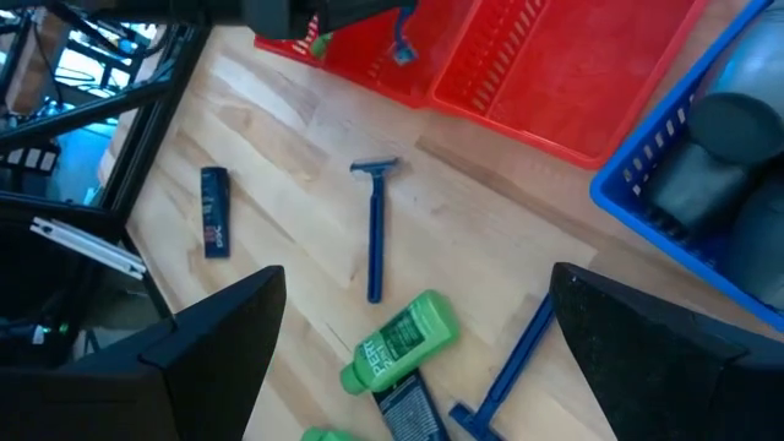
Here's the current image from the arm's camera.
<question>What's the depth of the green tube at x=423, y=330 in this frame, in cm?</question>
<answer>Close to 25.8 cm.</answer>
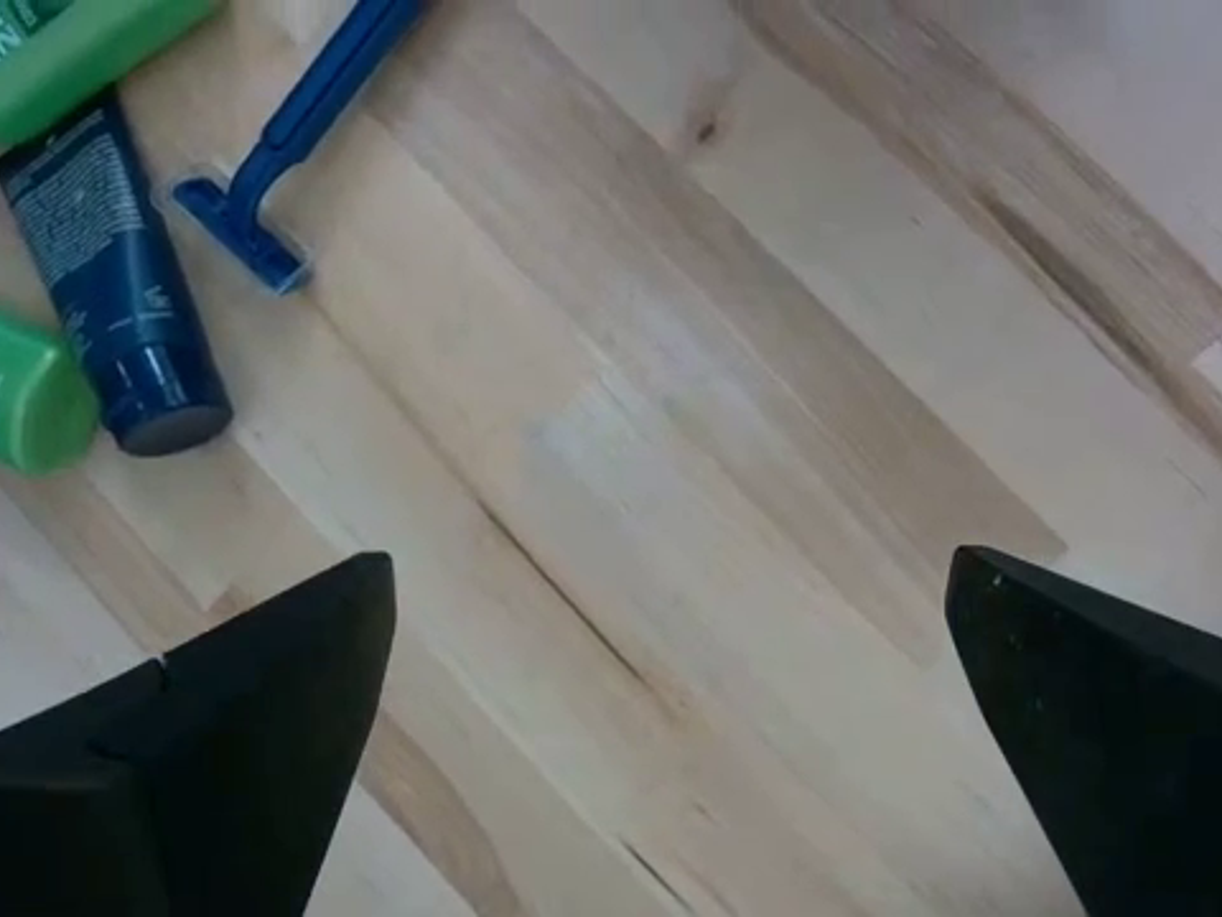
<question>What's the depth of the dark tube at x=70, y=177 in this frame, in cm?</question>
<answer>Close to 21.9 cm.</answer>
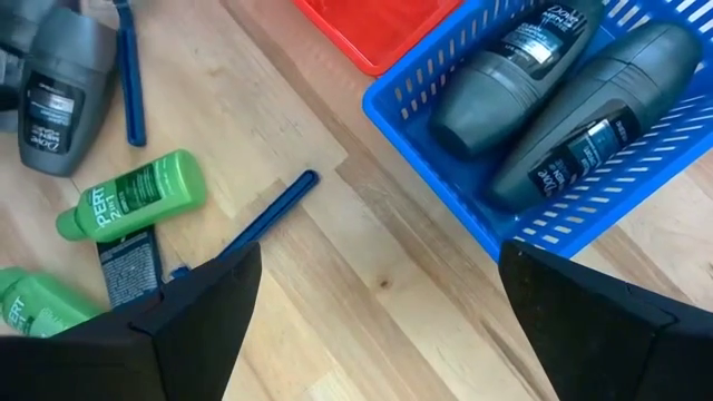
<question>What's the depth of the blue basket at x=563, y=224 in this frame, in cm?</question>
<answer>Close to 17.1 cm.</answer>
